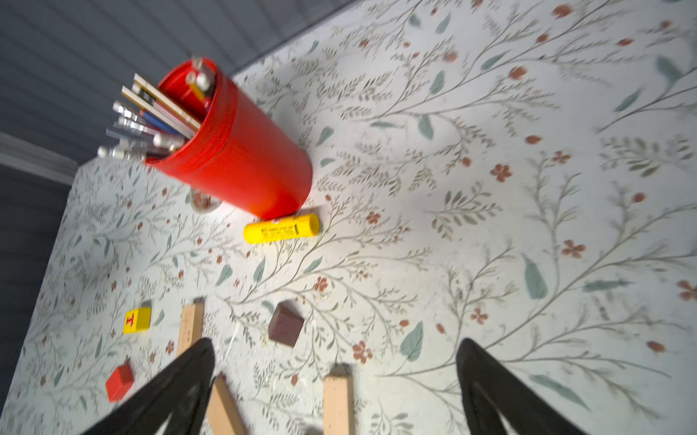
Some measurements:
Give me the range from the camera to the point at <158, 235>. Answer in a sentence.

The scene depth at the point at <158, 235> is 42.3 centimetres.

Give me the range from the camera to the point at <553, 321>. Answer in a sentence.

The scene depth at the point at <553, 321> is 18.6 centimetres.

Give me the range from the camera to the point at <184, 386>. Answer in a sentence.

The scene depth at the point at <184, 386> is 7.2 centimetres.

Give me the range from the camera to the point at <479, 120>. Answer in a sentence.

The scene depth at the point at <479, 120> is 25.3 centimetres.

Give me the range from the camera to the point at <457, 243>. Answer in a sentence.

The scene depth at the point at <457, 243> is 22.8 centimetres.

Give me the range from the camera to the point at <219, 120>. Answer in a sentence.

The scene depth at the point at <219, 120> is 19.2 centimetres.

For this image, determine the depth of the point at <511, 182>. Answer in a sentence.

The point at <511, 182> appears at a camera distance of 22.5 centimetres.

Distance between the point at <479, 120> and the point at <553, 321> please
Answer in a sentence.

From the point at <479, 120> to the point at <553, 321> it is 18.2 centimetres.

